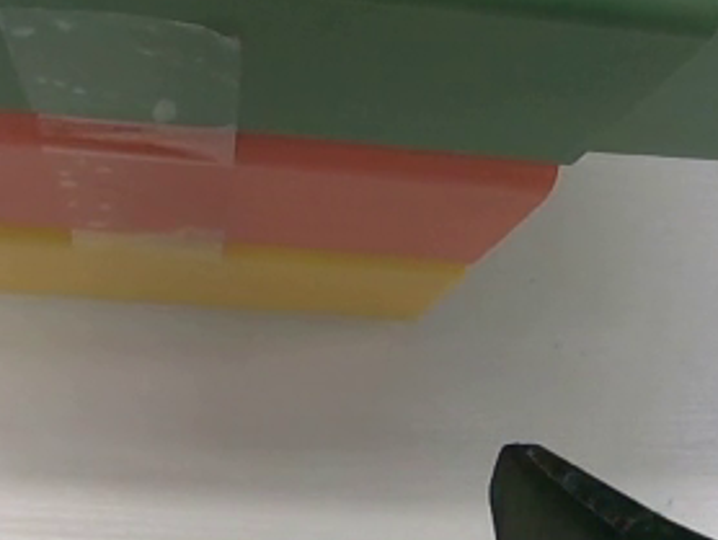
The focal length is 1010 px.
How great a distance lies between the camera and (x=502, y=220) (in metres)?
0.264

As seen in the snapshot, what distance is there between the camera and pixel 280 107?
207mm

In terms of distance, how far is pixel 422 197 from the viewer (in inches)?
9.74

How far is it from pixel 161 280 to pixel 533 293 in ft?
0.474

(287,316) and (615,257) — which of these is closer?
(287,316)

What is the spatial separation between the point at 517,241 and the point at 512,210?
140mm

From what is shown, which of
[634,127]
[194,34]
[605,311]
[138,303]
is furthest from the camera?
[605,311]

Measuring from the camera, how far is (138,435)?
0.346 metres

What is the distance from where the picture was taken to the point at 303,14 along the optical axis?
0.575 feet

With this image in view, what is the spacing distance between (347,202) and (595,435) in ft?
0.570

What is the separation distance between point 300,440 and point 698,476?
5.83 inches

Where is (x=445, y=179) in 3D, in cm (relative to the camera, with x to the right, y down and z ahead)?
(1.9, -2.0, 23.8)

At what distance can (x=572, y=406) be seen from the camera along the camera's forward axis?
14.94 inches

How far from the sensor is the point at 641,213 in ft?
1.340

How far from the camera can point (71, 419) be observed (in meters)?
0.343

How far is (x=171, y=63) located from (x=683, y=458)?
0.269 metres

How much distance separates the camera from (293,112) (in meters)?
0.208

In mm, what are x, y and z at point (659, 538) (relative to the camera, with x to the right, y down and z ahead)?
(31, 28, 106)

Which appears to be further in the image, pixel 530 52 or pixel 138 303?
pixel 138 303

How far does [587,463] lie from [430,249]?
13.3cm

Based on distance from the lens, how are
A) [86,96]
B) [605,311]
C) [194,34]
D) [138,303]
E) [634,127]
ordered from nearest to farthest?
[194,34], [86,96], [634,127], [138,303], [605,311]

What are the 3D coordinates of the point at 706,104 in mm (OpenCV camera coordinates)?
(70, -33, 217)

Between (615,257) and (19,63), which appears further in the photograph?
(615,257)
